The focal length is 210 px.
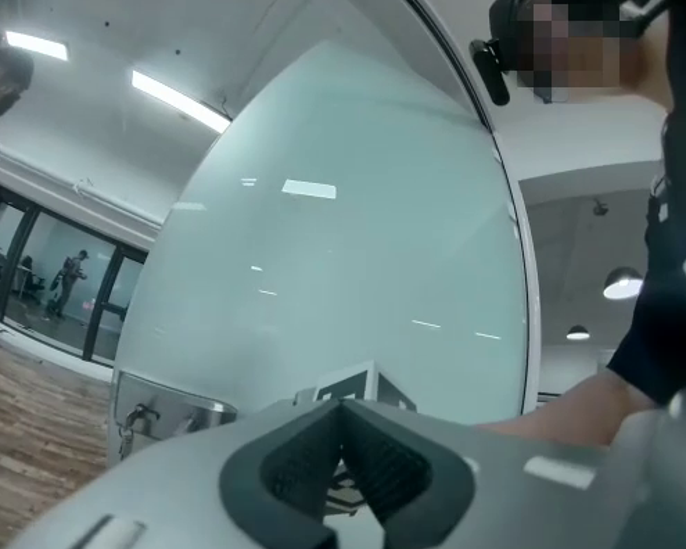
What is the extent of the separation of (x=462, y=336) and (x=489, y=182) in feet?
2.024

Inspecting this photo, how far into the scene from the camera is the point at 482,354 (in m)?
0.424

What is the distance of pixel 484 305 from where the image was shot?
0.472 m

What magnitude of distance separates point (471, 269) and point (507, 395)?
349mm

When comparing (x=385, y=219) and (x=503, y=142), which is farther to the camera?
(x=503, y=142)

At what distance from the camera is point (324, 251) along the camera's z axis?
438mm

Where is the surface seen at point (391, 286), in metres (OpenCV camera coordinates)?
(0.104, 0.024, 0.439)

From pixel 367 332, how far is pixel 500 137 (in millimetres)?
1164

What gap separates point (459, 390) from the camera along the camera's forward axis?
0.382 m

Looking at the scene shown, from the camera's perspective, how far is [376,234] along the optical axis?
478 millimetres

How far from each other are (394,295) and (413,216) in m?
0.226

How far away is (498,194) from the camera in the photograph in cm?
65.7

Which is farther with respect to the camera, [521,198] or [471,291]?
[521,198]

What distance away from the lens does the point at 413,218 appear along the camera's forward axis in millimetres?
519

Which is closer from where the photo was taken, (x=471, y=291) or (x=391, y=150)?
(x=471, y=291)

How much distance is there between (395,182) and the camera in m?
0.552

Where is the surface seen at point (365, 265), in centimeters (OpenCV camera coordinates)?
(4.7, -2.0, 44.4)

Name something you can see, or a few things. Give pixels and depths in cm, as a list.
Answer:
- door [359, 253]: 45.2 cm
